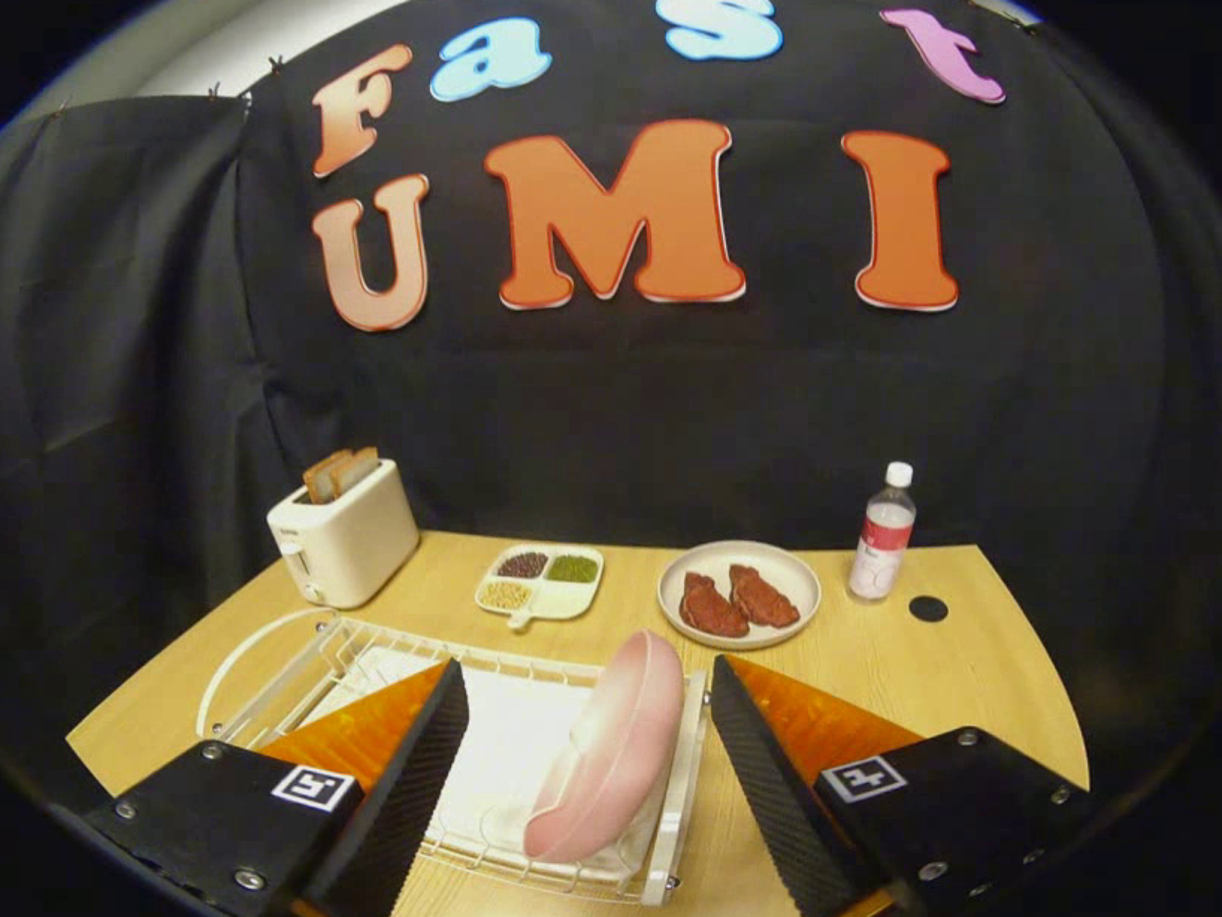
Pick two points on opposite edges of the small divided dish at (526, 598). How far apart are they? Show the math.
Real span ≈ 15.4 cm
Edge pixels: (475, 587), (596, 587)
Span in the image = 596 - 475 = 121 px
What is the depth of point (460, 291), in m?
0.682
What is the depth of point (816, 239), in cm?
49.5
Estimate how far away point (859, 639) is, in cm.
43.5
